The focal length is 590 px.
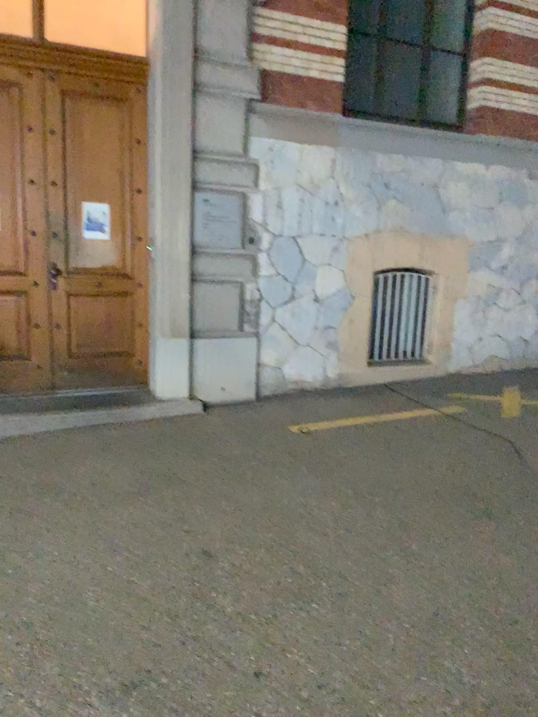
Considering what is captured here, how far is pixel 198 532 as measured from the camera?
126 inches

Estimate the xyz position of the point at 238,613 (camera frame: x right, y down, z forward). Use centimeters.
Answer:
(-13, 111, 252)

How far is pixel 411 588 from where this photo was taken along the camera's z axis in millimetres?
2723

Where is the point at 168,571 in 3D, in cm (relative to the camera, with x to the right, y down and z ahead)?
(-47, 105, 282)

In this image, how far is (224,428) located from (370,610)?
95.9 inches

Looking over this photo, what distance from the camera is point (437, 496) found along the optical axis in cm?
368

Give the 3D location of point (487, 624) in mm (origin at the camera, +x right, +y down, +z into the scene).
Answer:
(920, 1147, 2490)

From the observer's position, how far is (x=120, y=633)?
7.81 feet

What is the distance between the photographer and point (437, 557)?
2.99 metres

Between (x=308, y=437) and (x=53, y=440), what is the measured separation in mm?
1961

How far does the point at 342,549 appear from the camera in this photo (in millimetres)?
3045

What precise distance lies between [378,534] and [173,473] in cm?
144

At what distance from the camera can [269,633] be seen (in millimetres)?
2395

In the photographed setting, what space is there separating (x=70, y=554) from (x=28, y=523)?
0.45m

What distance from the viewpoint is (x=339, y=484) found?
3.82 meters

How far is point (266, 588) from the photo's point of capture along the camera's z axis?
2.70m
